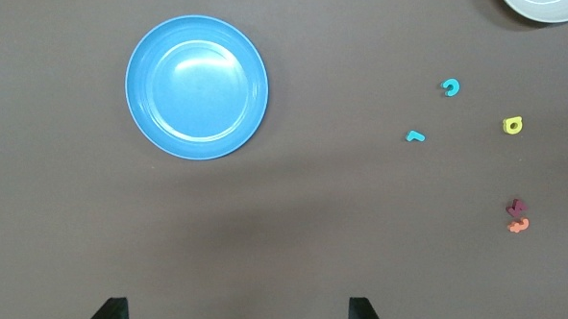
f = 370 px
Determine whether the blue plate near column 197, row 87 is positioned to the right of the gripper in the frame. Nope
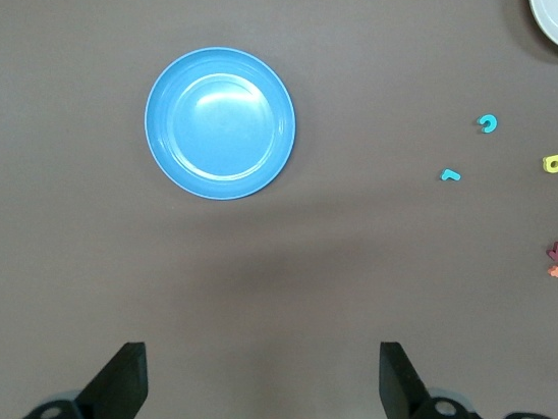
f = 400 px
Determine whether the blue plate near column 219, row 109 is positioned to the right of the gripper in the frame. Nope
